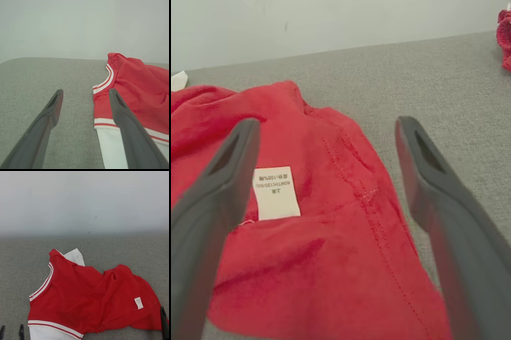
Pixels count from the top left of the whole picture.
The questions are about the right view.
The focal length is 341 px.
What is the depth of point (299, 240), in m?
0.178
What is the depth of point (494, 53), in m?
0.389
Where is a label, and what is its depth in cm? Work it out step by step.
Pixel: (274, 192)
Edge pixels: (271, 167), (280, 218)
Apparent size = sqrt((280 - 271)**2 + (218 - 167)**2) = 52 px
Physical size ~ 3.2 cm
Depth = focal length * physical size / apparent size = 341 * 3.2 / 52 = 21.0 cm
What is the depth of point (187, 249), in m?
0.064
